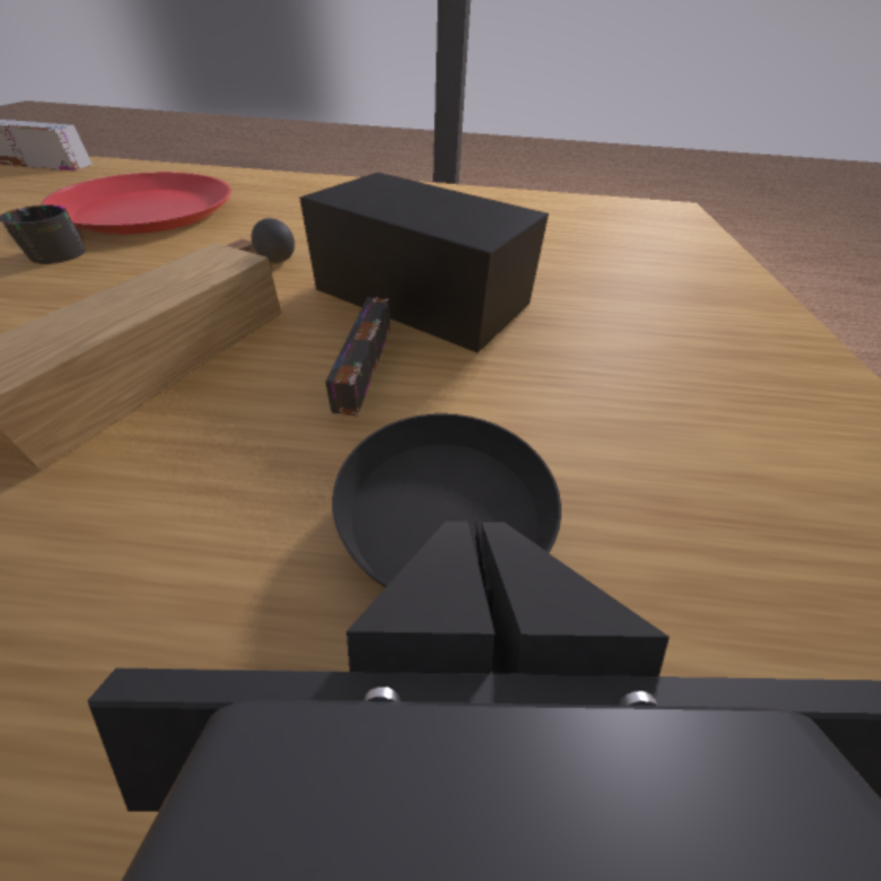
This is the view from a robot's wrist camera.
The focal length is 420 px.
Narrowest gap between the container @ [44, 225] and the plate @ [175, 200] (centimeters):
1
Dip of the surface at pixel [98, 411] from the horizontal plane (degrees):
90
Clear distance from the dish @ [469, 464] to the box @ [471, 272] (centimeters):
10
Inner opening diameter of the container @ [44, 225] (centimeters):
5
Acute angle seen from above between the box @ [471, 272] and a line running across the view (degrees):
33
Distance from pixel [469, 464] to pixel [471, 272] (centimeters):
14
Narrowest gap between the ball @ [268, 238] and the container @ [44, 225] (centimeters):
17
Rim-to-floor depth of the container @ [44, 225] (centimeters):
3
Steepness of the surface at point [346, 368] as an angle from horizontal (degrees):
0
